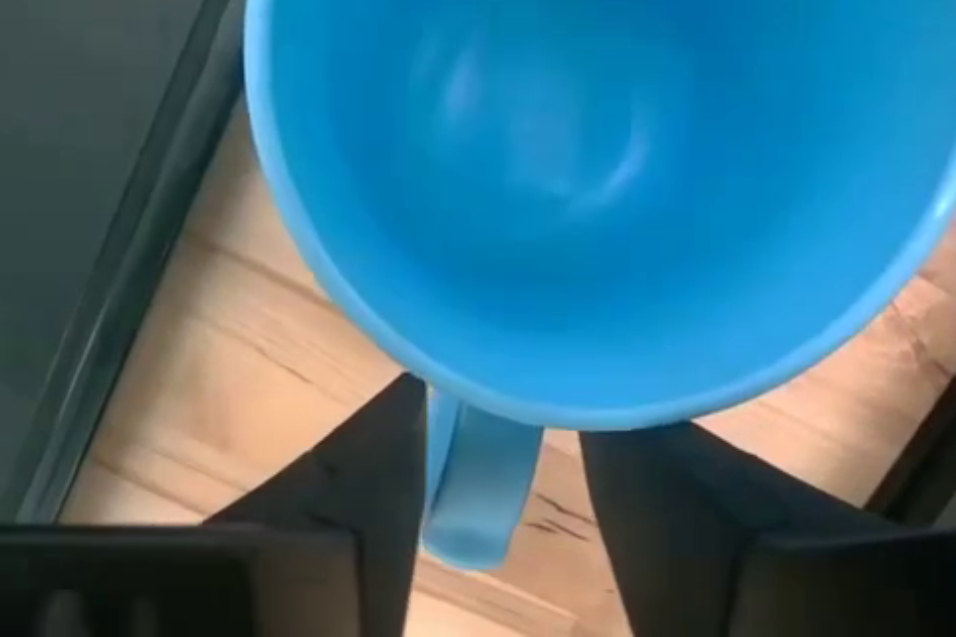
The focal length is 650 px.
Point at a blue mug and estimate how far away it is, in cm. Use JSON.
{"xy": [623, 129], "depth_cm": 12.8}
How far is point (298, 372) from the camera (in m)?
0.17
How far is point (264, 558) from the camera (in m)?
0.04
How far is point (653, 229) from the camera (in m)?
0.12
